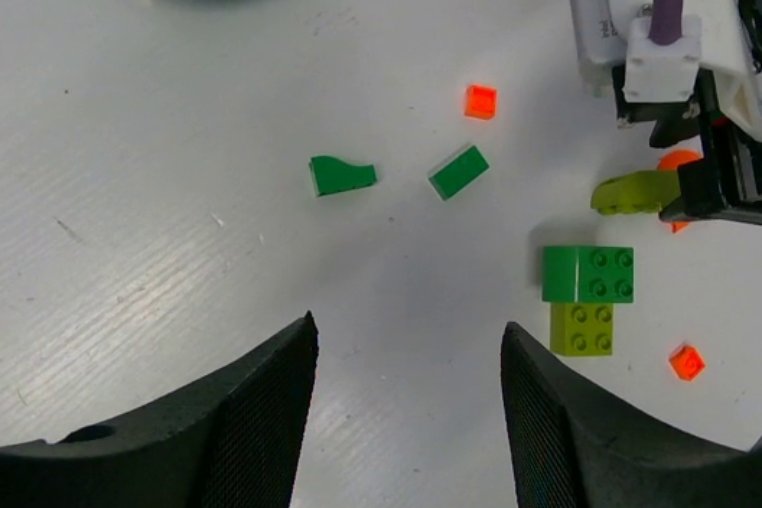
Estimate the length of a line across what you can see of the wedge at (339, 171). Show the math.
True size ≈ 3.3 cm
Edge pixels: (311, 177), (372, 165)
Size in pixels = √((372 - 311)² + (177 - 165)²) = 62 px
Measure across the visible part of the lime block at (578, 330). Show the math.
True size ≈ 3.6 cm
Edge pixels: (550, 330), (612, 330)
Size in pixels = 612 - 550 = 62 px
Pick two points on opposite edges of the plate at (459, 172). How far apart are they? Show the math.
True size ≈ 3.4 cm
Edge pixels: (435, 188), (481, 154)
Size in pixels = √((481 - 435)² + (188 - 154)²) = 57 px
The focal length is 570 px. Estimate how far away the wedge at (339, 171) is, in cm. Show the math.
Depth = focal length · true size / size in pixels = 570 · 3.3 / 62 = 30.3 cm
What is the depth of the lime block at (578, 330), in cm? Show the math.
Depth = focal length · true size / size in pixels = 570 · 3.6 / 62 = 33.1 cm
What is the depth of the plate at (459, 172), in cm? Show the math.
Depth = focal length · true size / size in pixels = 570 · 3.4 / 57 = 34.0 cm
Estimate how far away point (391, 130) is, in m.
0.317
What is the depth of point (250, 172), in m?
0.295
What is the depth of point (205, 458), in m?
0.079
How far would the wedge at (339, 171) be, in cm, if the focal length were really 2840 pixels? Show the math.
Depth = focal length · true size / size in pixels = 2840 · 3.3 / 62 = 151.2 cm
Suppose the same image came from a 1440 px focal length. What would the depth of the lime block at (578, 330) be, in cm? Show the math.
Depth = focal length · true size / size in pixels = 1440 · 3.6 / 62 = 83.6 cm
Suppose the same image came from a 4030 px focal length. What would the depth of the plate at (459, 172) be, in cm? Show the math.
Depth = focal length · true size / size in pixels = 4030 · 3.4 / 57 = 240.4 cm
